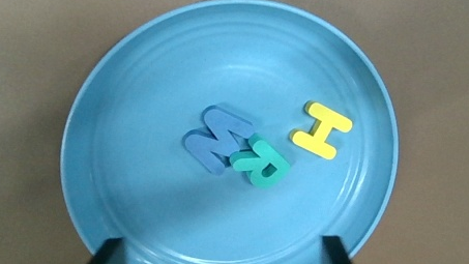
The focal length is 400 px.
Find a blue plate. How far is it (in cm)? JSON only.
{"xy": [220, 244], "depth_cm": 26.7}
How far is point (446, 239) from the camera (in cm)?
30.0
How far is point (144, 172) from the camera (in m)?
0.248
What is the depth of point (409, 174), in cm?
28.1
